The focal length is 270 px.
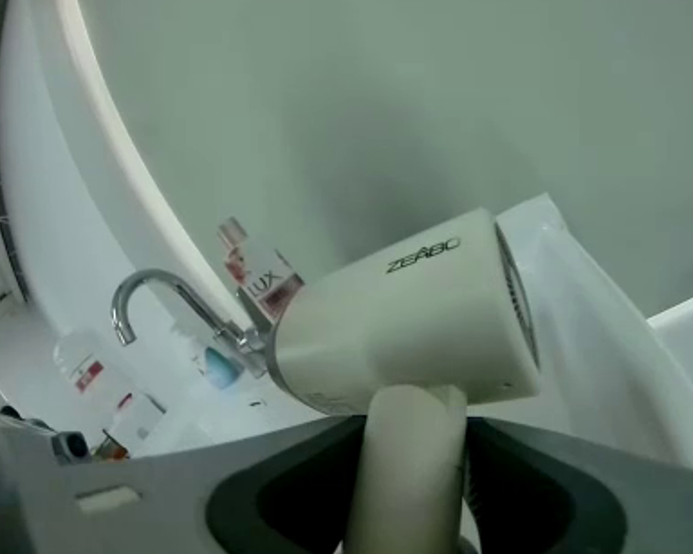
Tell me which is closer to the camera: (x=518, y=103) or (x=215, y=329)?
(x=518, y=103)

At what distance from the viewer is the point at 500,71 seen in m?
0.279

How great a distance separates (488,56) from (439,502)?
453 millimetres

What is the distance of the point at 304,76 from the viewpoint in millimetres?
402

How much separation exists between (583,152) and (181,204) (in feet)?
2.796

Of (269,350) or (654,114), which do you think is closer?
(269,350)

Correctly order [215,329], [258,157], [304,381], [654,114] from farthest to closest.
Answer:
[258,157] > [215,329] > [654,114] > [304,381]

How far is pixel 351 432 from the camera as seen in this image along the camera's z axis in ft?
0.259

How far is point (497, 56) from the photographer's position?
272 millimetres

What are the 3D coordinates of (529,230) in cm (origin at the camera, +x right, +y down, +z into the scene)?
(19.1, -5.3, 24.3)

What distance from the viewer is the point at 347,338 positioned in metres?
0.091

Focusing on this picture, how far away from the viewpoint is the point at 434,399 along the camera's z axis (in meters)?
0.076

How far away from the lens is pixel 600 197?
284 millimetres

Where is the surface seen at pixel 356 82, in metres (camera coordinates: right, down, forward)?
(0.001, -0.295, 0.373)

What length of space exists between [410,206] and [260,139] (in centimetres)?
30.6

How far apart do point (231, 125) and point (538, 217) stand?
0.553 metres

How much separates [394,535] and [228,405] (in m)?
0.541

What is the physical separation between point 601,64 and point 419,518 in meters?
0.492

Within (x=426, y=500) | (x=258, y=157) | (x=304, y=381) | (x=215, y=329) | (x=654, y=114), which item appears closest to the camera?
(x=426, y=500)

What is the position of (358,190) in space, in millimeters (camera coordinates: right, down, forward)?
(16, -147, 458)

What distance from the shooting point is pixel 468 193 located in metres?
0.379

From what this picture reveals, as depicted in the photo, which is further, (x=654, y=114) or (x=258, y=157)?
(x=258, y=157)

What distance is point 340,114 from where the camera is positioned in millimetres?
409
